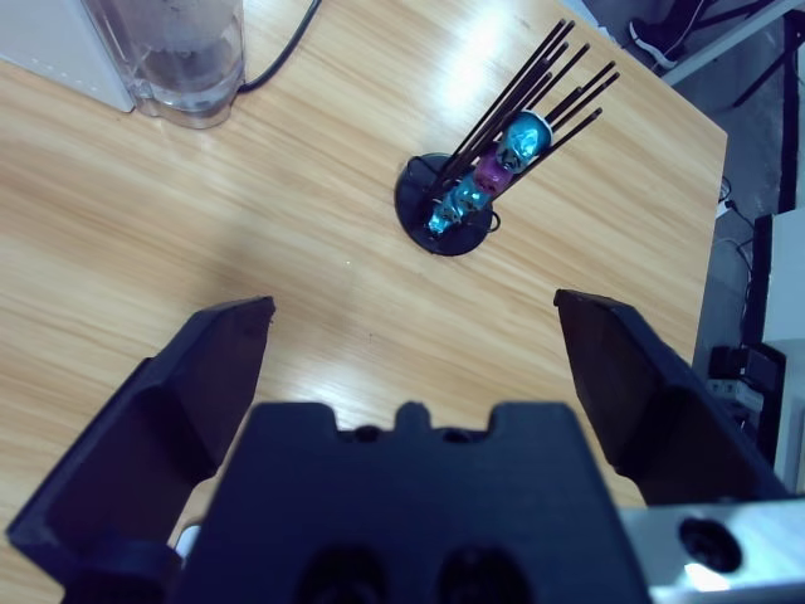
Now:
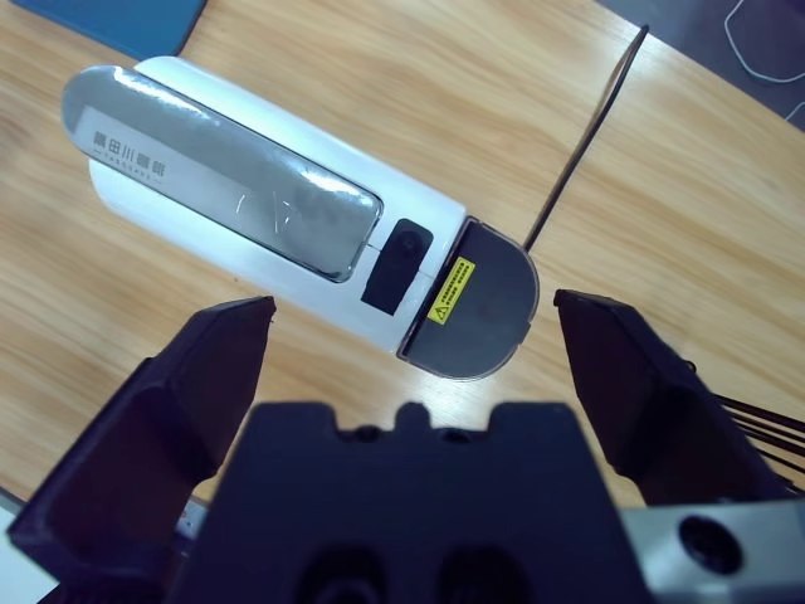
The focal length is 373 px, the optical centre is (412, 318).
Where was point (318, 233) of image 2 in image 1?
out of view
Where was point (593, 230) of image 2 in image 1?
[368, 34]
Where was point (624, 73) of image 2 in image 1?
out of view
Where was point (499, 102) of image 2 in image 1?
out of view
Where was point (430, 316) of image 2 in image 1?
out of view
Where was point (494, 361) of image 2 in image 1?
out of view
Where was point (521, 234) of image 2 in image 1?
[290, 25]
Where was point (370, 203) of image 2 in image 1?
out of view
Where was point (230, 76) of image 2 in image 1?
out of view
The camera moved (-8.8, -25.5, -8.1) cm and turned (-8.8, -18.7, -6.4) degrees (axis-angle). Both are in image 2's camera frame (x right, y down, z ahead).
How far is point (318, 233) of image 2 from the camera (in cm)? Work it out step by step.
Same point in image 1: out of view, so can't triangulate
Estimated depth ≈ 19.0 cm
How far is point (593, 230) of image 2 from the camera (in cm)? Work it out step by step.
Same point in image 1: (368, 34)
Lens distortion: small
Corrected for the turn = (368, 34) rotated by (8.8, 18.7, 6.4) degrees = (536, -78)
Shift in y = -78 − 230 = -308 px
Pixels from centre = -78 − 318 = -396 px
Depth = (focal length × move down − pixels from centre × move ahead) / shift = (373 × (-25.5) − (-396) × (-8.1)) / (-308) = (-9511.5 − 3207.6) / (-308) = -12719.1 / (-308) = 41.3 cm
